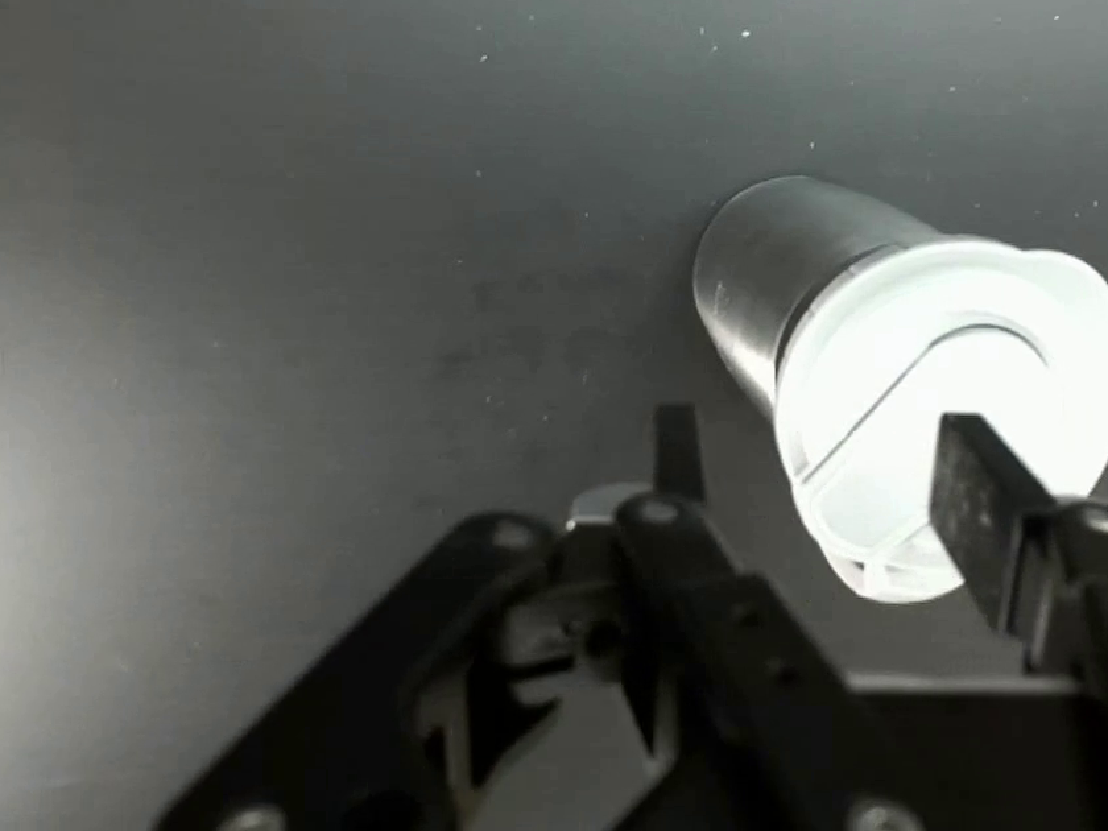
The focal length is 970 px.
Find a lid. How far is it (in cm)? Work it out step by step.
Pixel: (967, 326)
Edges: (797, 504), (1105, 283)
Size in pixels = sqrt((1105 - 797)**2 + (504 - 283)**2) = 379 px
Real size ~ 9.2 cm
Distance = focal length * real size / size in pixels = 970 * 9.2 / 379 = 23.5 cm
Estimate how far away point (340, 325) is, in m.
0.475
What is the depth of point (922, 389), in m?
0.238
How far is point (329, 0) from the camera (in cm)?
44.0
